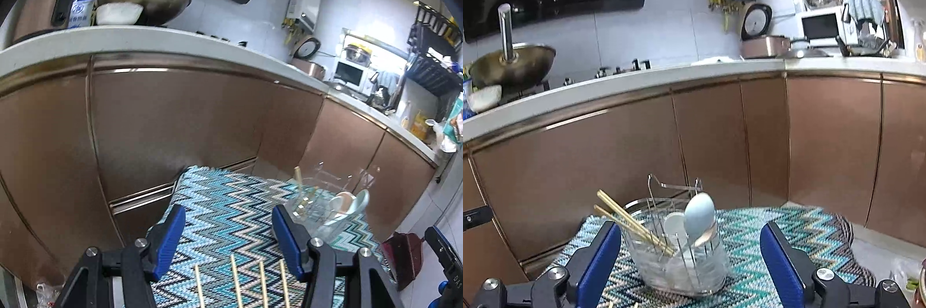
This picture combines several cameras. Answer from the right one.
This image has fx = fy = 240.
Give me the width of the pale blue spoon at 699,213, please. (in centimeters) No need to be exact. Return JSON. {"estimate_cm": 4}
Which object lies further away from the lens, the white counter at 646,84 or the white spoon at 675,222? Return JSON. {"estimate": "white counter"}
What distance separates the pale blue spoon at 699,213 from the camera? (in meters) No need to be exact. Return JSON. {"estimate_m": 0.27}
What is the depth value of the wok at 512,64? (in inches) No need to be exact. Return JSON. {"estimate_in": 20}
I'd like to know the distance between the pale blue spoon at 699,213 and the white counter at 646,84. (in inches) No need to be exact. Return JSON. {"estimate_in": 18}
